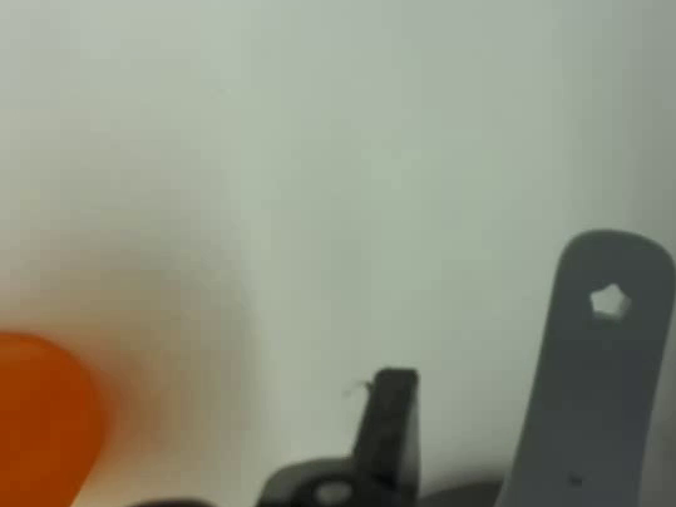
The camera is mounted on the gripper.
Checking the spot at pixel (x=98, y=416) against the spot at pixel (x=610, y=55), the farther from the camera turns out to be the spot at pixel (x=98, y=416).
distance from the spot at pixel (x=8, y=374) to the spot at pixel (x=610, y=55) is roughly 0.17m
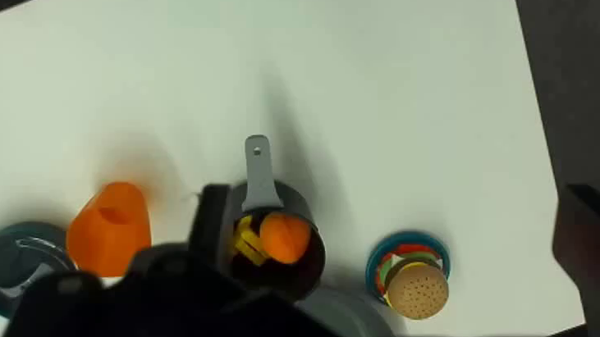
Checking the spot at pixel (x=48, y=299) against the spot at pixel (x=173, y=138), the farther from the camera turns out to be the spot at pixel (x=173, y=138).
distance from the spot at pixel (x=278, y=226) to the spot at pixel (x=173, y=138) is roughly 0.17m
